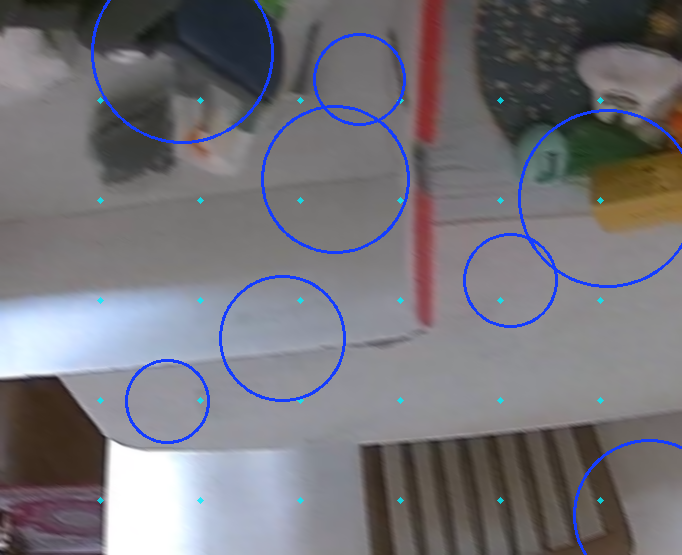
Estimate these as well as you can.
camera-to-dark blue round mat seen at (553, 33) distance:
34.3 cm
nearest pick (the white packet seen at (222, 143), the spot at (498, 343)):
The white packet seen at (222, 143)
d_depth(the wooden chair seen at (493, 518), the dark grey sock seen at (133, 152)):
85.7 cm
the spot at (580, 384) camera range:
61.7 cm
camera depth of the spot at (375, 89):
36.6 cm
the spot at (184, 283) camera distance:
37.9 cm
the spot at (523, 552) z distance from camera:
117.7 cm
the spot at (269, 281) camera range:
37.5 cm
